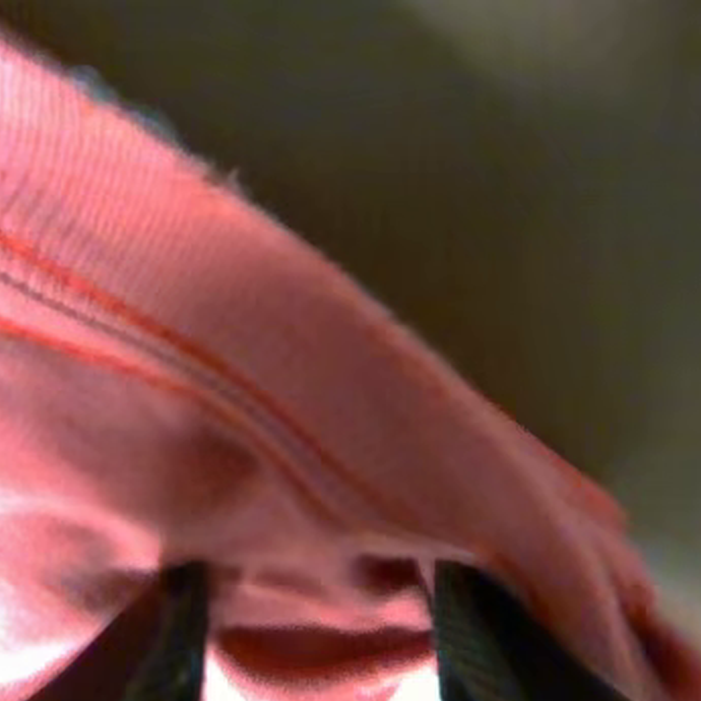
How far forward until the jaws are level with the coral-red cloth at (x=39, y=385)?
11 millimetres.

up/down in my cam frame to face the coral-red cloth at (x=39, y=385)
Up.

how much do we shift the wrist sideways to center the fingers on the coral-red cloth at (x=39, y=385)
39 millimetres left.

